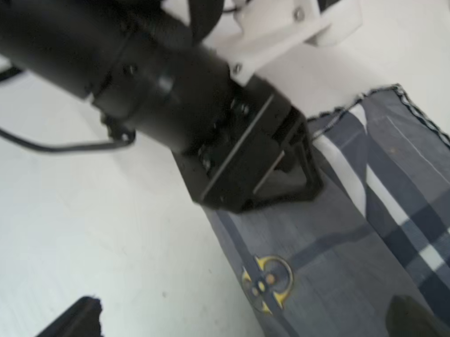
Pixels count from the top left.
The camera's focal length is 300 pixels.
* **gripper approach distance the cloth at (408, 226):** 13 centimeters
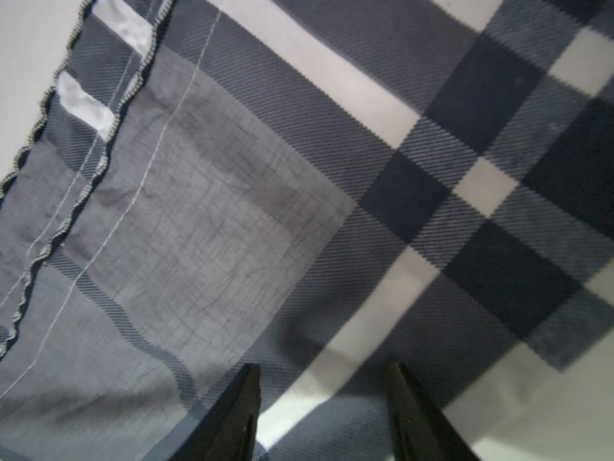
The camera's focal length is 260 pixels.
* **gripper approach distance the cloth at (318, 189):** 3 centimeters
